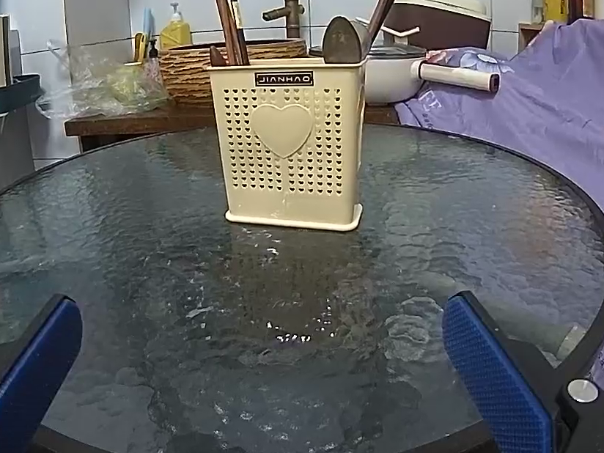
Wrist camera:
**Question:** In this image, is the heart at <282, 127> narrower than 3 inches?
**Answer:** Yes.

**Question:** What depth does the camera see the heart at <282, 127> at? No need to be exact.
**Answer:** About 16 inches.

